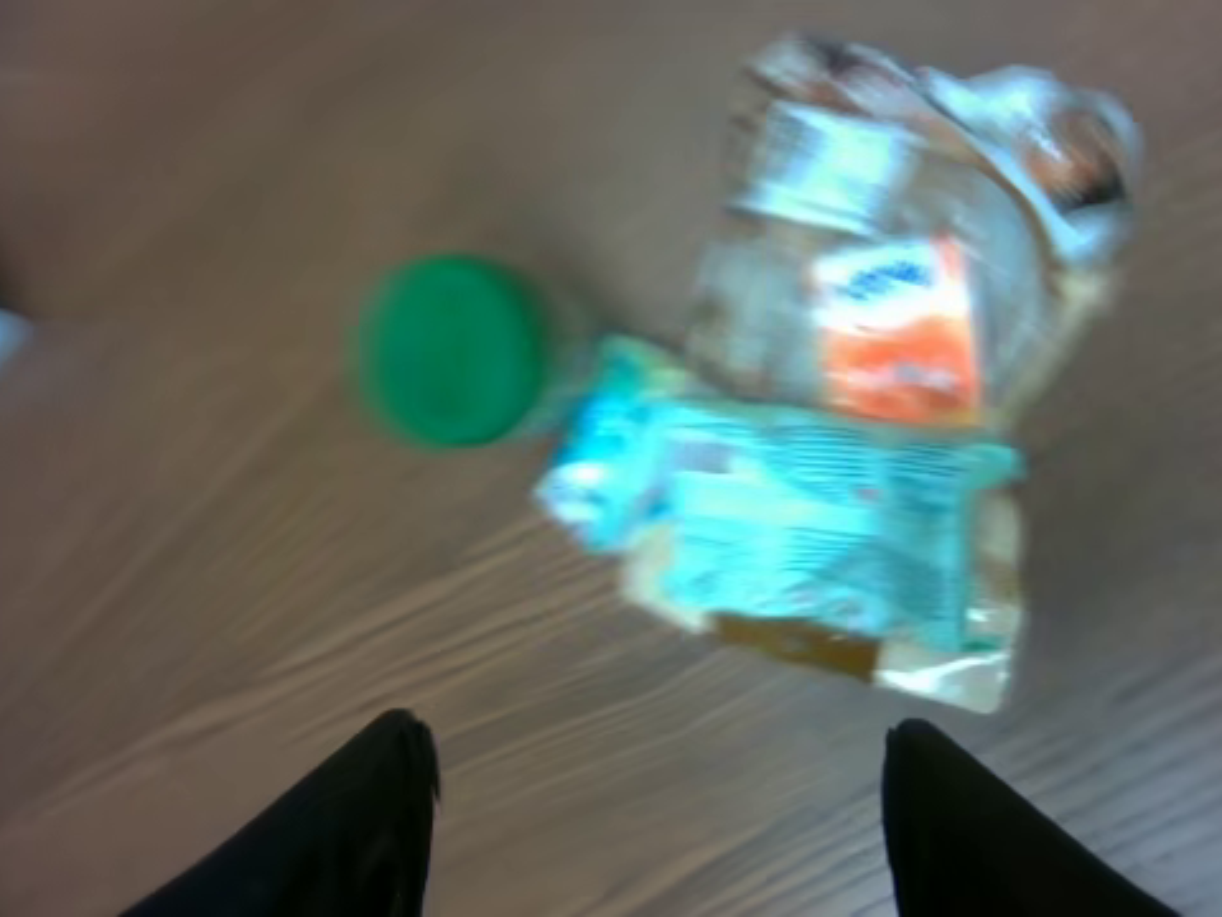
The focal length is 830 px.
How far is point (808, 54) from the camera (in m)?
0.302
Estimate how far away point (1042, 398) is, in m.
0.298
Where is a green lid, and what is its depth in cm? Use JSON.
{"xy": [456, 334], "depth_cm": 26.9}
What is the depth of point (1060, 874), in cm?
6.1
